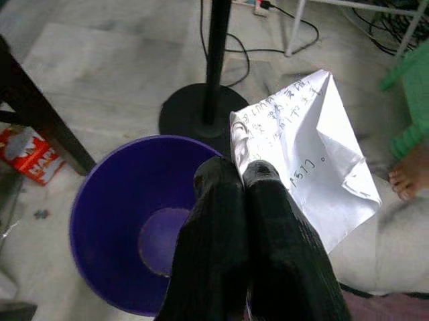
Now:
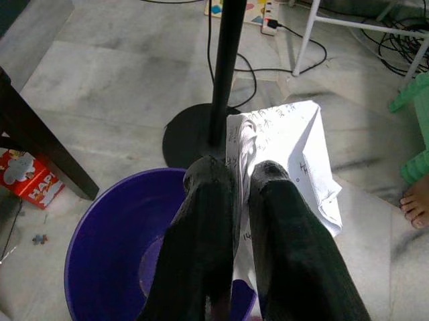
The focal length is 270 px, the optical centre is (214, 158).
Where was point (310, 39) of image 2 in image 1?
[302, 20]
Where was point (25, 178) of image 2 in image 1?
[25, 154]
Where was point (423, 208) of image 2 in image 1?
[410, 181]
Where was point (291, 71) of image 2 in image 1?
[284, 52]
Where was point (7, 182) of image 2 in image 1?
[8, 158]
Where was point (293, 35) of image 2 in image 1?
[286, 16]
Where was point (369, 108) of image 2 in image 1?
[359, 86]
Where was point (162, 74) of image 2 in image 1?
[156, 55]
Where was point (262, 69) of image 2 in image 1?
[255, 49]
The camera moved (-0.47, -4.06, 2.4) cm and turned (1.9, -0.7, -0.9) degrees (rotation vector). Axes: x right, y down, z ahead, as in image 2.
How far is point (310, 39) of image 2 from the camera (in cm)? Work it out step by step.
Same point in image 1: (302, 20)
Lens distortion: small
With the camera's turn undone = (302, 20) rotated by (-1.9, 0.7, 0.9) degrees = (306, 32)
Parallax in y = 32 - 39 = -7 px, too small to triangulate
Depth by eye ~ 102.9 cm
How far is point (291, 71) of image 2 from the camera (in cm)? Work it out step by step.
Same point in image 1: (284, 52)
Lens distortion: small
With the camera's turn undone = (284, 52) rotated by (-1.9, 0.7, 0.9) degrees = (288, 63)
Parallax in y = 63 - 71 = -8 px, too small to triangulate
Depth by eye ~ 94.6 cm
